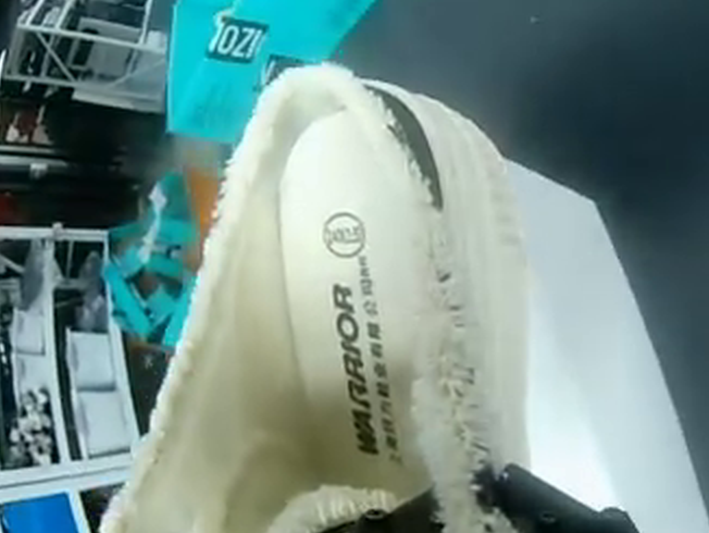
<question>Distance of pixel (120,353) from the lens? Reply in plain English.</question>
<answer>In camera coordinates, pixel (120,353) has a depth of 76 inches.</answer>
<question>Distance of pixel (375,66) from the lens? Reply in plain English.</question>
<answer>In camera coordinates, pixel (375,66) has a depth of 19 inches.</answer>
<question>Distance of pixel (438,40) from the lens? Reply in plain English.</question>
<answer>In camera coordinates, pixel (438,40) has a depth of 17 inches.</answer>
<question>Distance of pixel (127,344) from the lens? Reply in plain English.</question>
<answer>In camera coordinates, pixel (127,344) has a depth of 78 inches.</answer>
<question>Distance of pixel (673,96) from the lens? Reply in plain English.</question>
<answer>In camera coordinates, pixel (673,96) has a depth of 10 inches.</answer>
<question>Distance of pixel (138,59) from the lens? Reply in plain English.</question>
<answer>In camera coordinates, pixel (138,59) has a depth of 129 inches.</answer>
